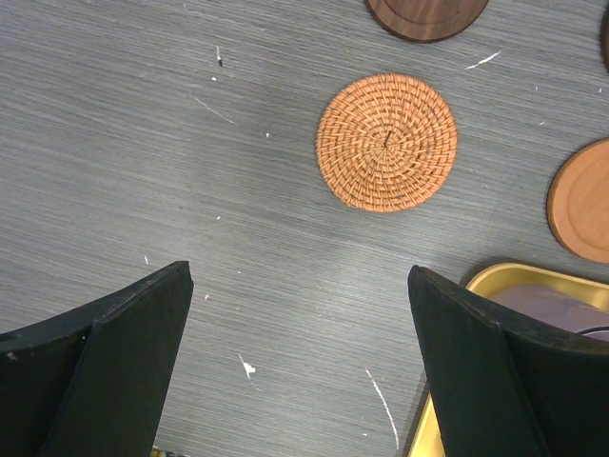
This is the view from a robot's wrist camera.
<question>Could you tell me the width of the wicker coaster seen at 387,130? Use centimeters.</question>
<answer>9.8</answer>
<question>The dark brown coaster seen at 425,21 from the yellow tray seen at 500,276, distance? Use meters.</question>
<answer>0.186</answer>
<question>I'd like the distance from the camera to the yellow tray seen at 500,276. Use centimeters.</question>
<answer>27.2</answer>
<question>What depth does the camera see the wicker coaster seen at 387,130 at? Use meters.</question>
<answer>0.263</answer>
